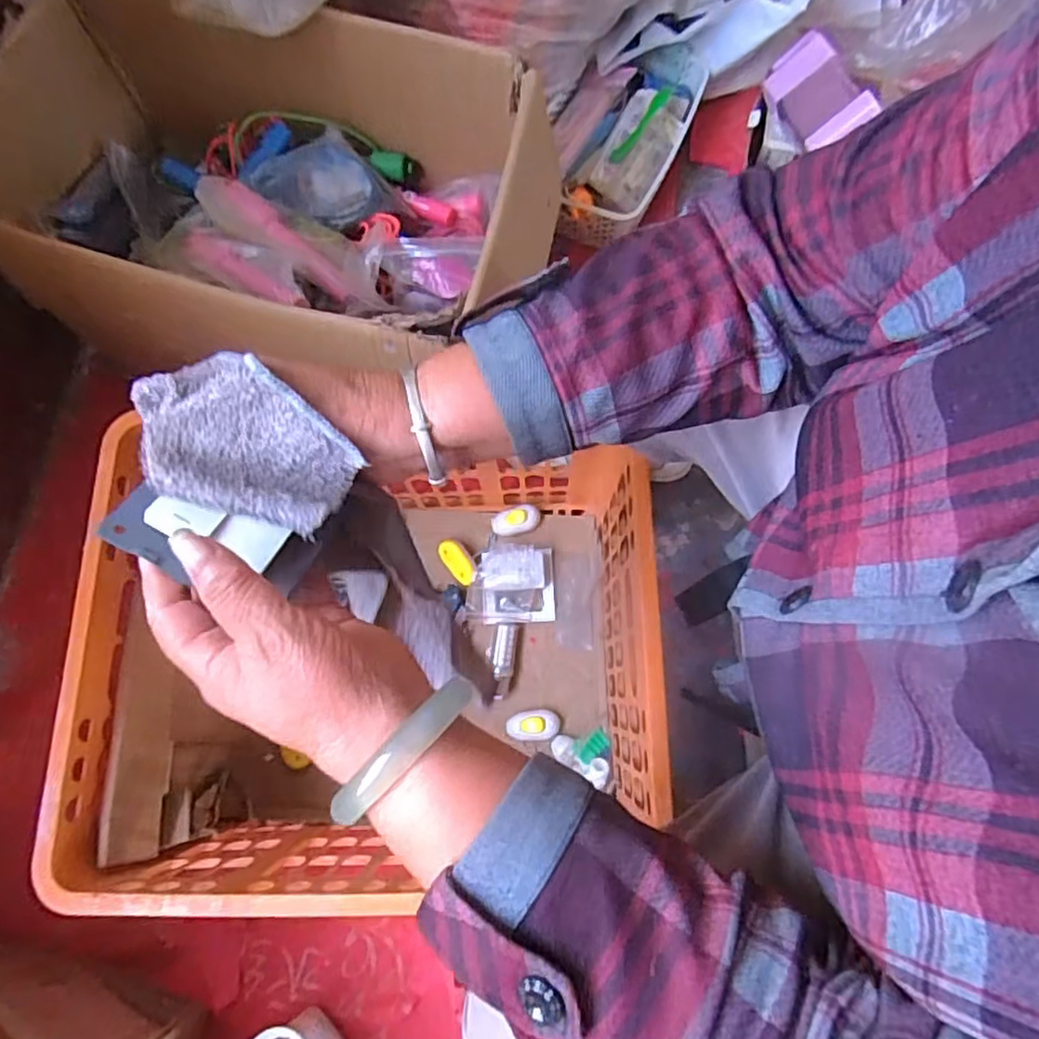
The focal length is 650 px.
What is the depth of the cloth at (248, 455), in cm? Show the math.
Endpoints: (131, 399), (367, 465)
True span: about 11.1 cm
Span in pixels = sqrt((367 - 131)^2 + (465 - 399)^2) = 245 px
Depth = focal length * true span / span in pixels = 650 * 11.1 / 245 = 29.4 cm
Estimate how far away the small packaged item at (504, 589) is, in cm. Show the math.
Endpoints: (466, 591), (554, 591)
True span: about 10.4 cm
Span in pixels = 554 - 466 = 88 px
Depth = focal length * true span / span in pixels = 650 * 10.4 / 88 = 76.8 cm
